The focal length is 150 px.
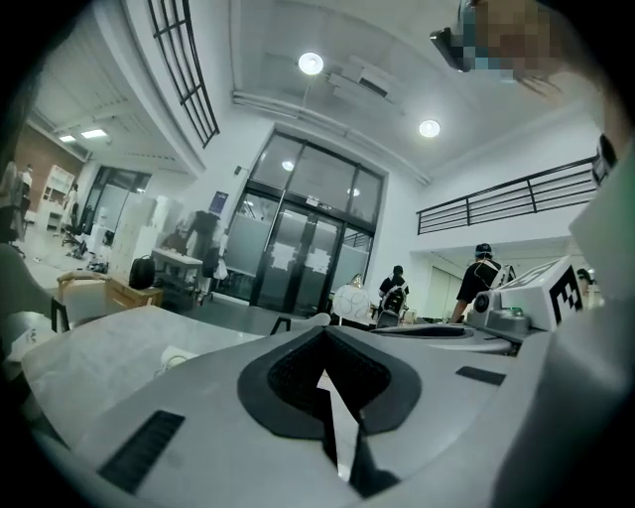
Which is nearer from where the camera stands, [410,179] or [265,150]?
[265,150]

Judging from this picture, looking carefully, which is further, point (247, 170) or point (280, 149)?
point (280, 149)

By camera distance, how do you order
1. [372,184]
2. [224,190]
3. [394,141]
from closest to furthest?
[224,190]
[394,141]
[372,184]

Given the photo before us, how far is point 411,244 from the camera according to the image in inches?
155.21

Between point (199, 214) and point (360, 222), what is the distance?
3.616 meters

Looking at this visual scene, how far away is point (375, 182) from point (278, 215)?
3076 mm

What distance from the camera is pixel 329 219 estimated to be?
143.34 inches

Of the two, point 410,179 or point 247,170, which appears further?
point 410,179

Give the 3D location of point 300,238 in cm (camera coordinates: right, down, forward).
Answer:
(-48.3, -35.0, 340.8)

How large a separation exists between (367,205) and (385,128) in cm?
213.0

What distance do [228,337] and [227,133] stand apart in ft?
14.218

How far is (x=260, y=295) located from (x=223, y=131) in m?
4.048

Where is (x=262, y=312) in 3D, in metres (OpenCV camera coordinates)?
(-1.219, 1.211, 2.884)

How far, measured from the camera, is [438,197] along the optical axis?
11.432 ft

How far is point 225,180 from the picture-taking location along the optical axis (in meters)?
2.678

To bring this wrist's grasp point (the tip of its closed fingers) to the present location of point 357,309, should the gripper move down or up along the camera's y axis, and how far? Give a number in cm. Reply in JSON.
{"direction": "down", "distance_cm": 12.2}

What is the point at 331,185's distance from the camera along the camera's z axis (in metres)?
3.737

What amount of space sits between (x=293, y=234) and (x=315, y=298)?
155.5cm

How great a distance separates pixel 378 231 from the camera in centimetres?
378.7

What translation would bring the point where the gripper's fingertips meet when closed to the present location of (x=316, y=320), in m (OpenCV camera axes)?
(-0.051, 0.499, 1.061)

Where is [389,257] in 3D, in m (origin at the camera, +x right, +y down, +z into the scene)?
(1.763, 0.095, 3.686)

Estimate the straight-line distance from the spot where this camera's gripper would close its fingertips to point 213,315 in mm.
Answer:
2676

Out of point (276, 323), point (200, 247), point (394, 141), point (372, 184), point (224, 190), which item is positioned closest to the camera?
point (276, 323)

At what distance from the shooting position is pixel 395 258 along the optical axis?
374.1 centimetres

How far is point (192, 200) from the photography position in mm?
2447

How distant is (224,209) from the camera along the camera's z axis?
2.653 metres

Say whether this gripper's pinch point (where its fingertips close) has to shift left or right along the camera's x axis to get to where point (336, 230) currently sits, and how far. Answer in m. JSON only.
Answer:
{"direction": "right", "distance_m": 0.379}
